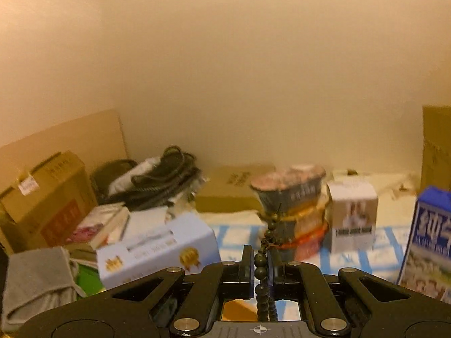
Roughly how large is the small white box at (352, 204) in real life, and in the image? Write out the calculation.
True size ≈ 22.1 cm
Opposite edges: (351, 177), (356, 250)
Size in pixels = √((356 − 351)² + (250 − 177)²) = 73 px
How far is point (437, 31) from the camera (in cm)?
80.0
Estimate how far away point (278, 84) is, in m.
1.107
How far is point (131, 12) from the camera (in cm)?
101.2
